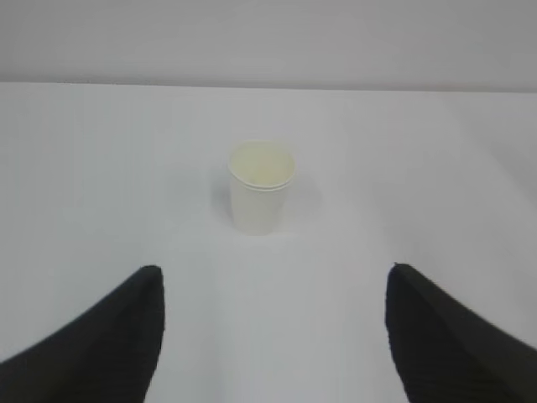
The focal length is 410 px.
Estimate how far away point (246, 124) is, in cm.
61.4
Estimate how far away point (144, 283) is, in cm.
10.4
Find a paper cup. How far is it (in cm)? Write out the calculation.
Location: (262, 165)
Edges: (240, 229), (269, 142)
Size in the image = sqrt((269 - 240)^2 + (229 - 142)^2) = 92 px
True size ≈ 10.0 cm
Distance = focal length * true size / size in the image = 410 * 10.0 / 92 = 44.6 cm
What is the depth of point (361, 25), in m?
0.659
